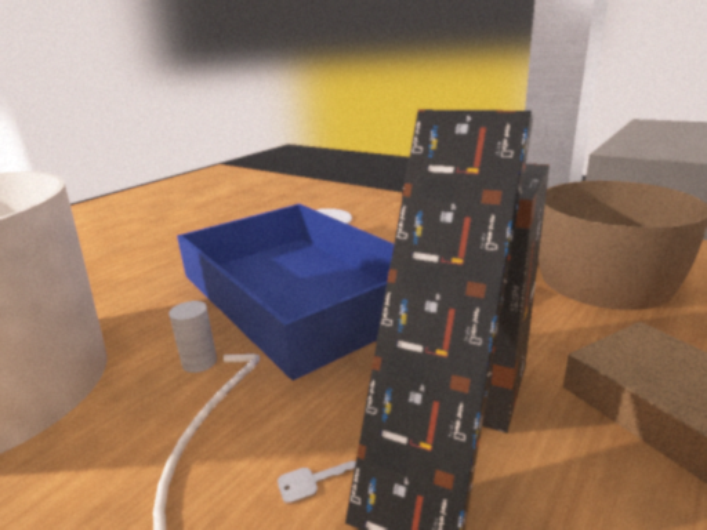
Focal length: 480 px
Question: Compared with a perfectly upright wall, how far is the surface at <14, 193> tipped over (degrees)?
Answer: 3

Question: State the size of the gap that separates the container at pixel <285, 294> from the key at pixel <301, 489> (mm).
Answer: 100

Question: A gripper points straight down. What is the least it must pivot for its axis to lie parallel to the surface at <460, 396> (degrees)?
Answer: 30

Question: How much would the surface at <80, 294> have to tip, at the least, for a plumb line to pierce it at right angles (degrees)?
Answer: 87

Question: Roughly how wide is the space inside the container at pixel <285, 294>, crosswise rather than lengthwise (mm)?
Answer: 169

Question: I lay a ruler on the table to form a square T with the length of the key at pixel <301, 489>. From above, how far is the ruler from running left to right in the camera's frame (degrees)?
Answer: 70

